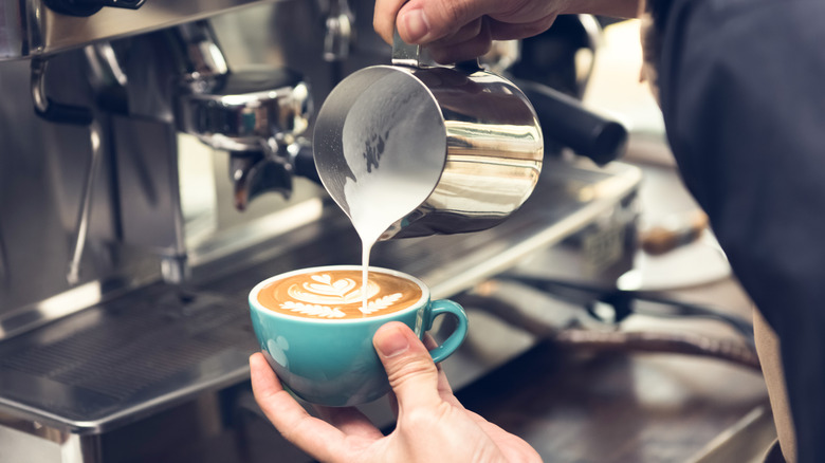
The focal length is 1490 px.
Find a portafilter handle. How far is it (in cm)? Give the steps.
Location: (575, 124)
Edge pixels: (514, 82), (621, 154)
Size in pixels = √((621 - 514)² + (154 - 82)²) = 129 px
True size ≈ 8.7 cm
Distance = focal length · true size / size in pixels = 1490 · 8.7 / 129 = 100.5 cm
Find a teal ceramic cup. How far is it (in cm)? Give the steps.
Location: (342, 344)
Edge pixels: (263, 354), (466, 329)
Size in pixels = √((466 - 263)² + (354 - 329)²) = 205 px
True size ≈ 10.8 cm
Distance = focal length · true size / size in pixels = 1490 · 10.8 / 205 = 78.5 cm
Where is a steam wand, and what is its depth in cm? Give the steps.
Location: (91, 172)
Edge pixels: (42, 58), (78, 280)
Size in pixels = √((78 - 42)² + (280 - 58)²) = 225 px
True size ≈ 14.1 cm
Distance = focal length · true size / size in pixels = 1490 · 14.1 / 225 = 93.4 cm
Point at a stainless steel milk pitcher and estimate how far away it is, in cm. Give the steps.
Location: (429, 144)
Edge pixels: (317, 121), (539, 165)
Size in pixels = √((539 - 317)² + (165 - 121)²) = 226 px
True size ≈ 12.4 cm
Distance = focal length · true size / size in pixels = 1490 · 12.4 / 226 = 81.8 cm
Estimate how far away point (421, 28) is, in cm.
80.9
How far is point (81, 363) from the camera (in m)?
0.938
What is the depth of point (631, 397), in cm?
112.9
